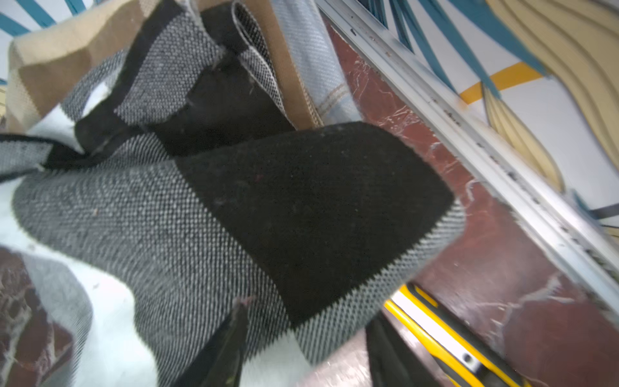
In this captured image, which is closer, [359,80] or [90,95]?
[90,95]

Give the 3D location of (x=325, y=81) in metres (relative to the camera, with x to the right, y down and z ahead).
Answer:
(0.017, -0.082, 0.176)

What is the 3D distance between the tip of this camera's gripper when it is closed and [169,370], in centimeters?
7.5

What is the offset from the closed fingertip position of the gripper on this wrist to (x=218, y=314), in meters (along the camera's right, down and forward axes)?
(-0.040, 0.002, 0.004)

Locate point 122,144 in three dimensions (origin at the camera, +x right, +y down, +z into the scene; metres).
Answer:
(-0.110, -0.026, 0.131)

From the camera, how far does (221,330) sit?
7.7cm

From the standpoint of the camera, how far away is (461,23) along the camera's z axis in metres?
0.181

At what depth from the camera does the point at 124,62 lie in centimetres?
12.7

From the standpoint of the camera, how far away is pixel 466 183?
7.30 inches

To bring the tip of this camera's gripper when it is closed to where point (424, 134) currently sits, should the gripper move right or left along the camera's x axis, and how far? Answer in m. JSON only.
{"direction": "right", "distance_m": 0.108}

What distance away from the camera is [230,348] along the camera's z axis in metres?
0.073

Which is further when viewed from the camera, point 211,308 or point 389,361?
point 211,308

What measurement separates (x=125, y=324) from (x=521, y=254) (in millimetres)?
275

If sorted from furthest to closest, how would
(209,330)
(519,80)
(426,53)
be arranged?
(426,53)
(519,80)
(209,330)

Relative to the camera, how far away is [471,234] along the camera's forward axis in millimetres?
180

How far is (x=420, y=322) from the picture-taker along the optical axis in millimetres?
168

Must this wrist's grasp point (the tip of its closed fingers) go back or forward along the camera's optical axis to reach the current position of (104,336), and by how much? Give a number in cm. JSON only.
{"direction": "forward", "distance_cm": 2.6}

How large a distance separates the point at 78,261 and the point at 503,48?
0.308 meters

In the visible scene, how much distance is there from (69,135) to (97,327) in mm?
116

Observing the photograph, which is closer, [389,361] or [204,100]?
[389,361]

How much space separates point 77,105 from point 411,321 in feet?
0.916

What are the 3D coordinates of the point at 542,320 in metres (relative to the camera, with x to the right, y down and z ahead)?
(0.179, 0.091, 0.163)

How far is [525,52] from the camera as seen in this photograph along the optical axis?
0.508 feet

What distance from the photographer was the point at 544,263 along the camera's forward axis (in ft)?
0.550

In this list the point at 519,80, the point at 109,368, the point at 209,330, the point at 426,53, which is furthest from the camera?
the point at 426,53

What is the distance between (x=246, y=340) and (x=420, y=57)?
0.299 m

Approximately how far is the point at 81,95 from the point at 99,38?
67 millimetres
